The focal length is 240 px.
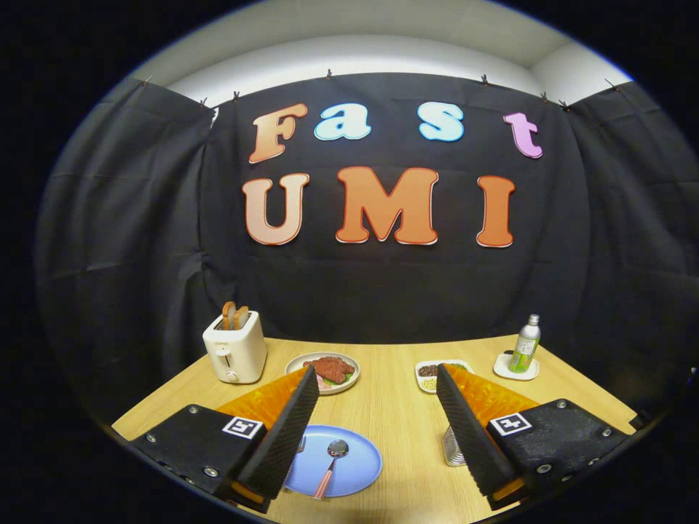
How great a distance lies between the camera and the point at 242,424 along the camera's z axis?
0.207 feet

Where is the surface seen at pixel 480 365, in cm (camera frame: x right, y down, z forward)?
(35.2, 32.6, 52.1)

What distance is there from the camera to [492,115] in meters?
0.653

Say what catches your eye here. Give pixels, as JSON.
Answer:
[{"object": "striped pink handle", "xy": [324, 483]}, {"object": "fork", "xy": [301, 444]}, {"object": "wire cutlery holder", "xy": [453, 447]}]

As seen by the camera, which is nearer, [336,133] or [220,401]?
[220,401]

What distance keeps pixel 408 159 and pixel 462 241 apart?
0.376 metres

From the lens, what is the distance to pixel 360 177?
2.550 feet

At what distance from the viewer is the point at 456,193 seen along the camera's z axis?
0.727 m

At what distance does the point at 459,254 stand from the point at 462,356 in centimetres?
39.1

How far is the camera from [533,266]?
0.702 m

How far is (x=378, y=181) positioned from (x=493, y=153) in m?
0.462

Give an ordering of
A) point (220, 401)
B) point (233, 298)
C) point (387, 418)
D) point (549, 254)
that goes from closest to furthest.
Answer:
point (387, 418) < point (220, 401) < point (549, 254) < point (233, 298)

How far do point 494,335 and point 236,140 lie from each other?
1.427m

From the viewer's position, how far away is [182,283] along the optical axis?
0.850 m

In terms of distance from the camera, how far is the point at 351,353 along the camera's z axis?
0.682 meters

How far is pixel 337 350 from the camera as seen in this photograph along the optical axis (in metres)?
0.704

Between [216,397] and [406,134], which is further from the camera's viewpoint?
[406,134]

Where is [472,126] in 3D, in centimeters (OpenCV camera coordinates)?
(44.4, -60.9, 68.0)
